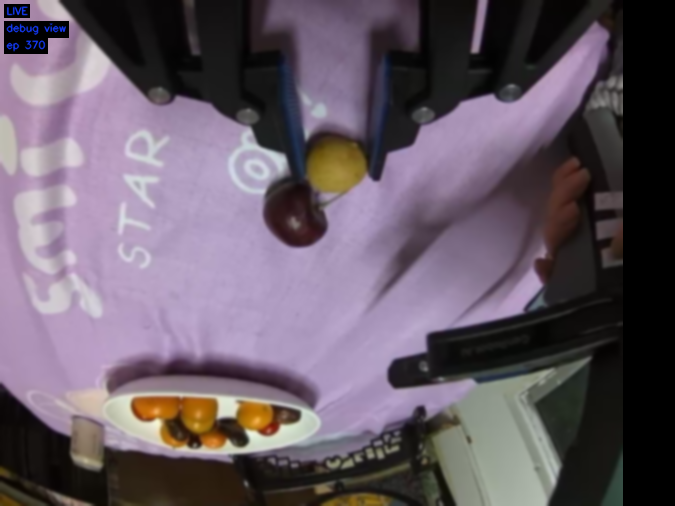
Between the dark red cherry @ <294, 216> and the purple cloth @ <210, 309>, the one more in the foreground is the dark red cherry.
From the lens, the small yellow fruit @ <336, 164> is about 114 millimeters away.
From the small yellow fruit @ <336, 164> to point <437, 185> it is 70 millimeters.
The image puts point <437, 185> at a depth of 150 millimeters.
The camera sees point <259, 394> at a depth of 229 millimeters.
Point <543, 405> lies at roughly 921 millimeters from the camera.
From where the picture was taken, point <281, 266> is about 174 millimeters away.
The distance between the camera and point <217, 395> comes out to 208 millimeters.
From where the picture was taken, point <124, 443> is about 425 millimeters away.
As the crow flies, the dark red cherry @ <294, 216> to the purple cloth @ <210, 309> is 104 millimeters.
